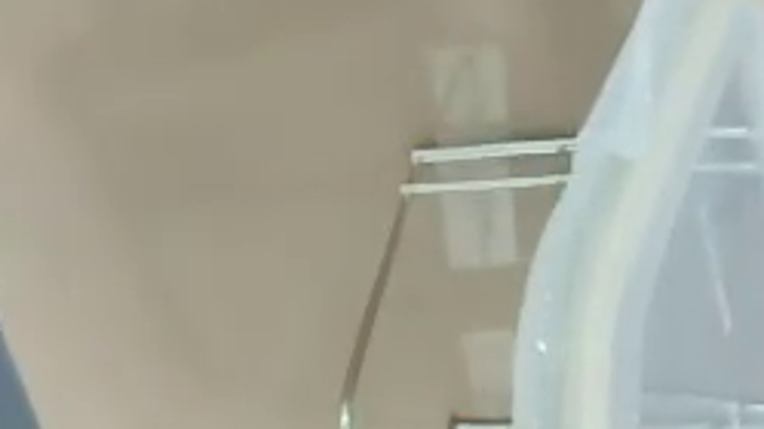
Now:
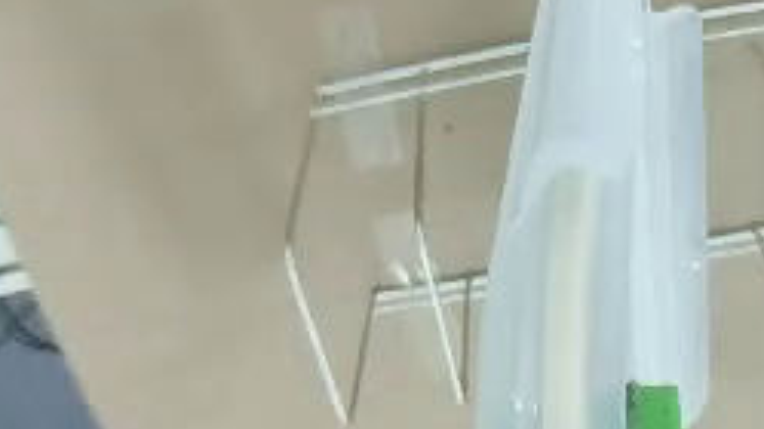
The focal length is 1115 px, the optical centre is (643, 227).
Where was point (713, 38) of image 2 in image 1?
out of view
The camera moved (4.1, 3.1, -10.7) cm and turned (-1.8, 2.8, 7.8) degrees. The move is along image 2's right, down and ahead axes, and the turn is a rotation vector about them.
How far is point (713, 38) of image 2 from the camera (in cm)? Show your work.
Same point in image 1: out of view, so can't triangulate
Depth by eye ≈ 38.4 cm
